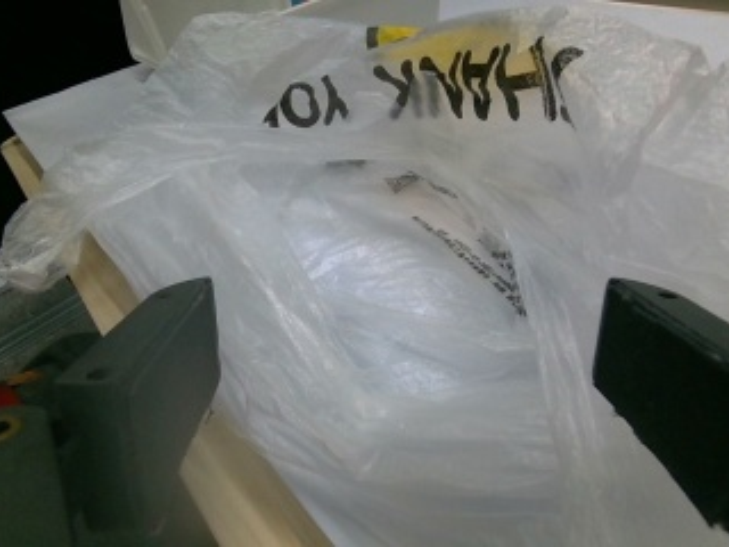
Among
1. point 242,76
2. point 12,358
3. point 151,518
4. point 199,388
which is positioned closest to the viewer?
point 151,518

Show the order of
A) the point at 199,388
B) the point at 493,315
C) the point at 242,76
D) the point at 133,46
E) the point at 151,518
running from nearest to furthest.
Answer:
the point at 151,518, the point at 199,388, the point at 493,315, the point at 242,76, the point at 133,46

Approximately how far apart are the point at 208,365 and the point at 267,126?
6.97 inches

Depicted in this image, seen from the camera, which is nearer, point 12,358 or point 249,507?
point 249,507

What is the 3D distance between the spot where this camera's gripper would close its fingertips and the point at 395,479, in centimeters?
8.0

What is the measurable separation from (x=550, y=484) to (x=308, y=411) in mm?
85

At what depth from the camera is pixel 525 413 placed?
173 mm

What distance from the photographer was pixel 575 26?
0.476 feet

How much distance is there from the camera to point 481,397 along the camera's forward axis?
18.0 centimetres

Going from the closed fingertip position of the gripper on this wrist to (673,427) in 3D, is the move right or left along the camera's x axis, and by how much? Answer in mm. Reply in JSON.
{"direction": "right", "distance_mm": 37}

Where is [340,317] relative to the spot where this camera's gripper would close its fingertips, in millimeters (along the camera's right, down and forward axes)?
(-18, 13, 99)

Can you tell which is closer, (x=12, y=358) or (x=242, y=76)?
(x=242, y=76)

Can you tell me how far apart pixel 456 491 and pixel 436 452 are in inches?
0.57

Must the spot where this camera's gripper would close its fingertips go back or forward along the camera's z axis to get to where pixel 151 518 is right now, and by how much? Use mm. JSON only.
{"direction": "back", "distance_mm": 43}

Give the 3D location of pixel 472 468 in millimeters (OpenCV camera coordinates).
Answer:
(36, 64, 163)

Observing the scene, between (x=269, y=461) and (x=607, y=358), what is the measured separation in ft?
0.41

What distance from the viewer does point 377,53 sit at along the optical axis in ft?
0.72

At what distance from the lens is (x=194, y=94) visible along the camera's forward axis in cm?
25.6

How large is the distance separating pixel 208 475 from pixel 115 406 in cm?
13.8

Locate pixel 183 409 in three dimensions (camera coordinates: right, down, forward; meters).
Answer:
(-0.030, 0.023, 0.083)

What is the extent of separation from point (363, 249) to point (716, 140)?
0.14m

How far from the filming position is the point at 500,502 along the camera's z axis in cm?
15.4

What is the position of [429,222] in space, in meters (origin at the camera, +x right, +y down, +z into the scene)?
(0.031, -0.024, 0.237)

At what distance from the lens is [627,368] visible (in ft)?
0.27

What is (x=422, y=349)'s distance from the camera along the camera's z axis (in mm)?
196

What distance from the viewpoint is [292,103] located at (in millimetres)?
240

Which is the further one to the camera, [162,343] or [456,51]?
[456,51]
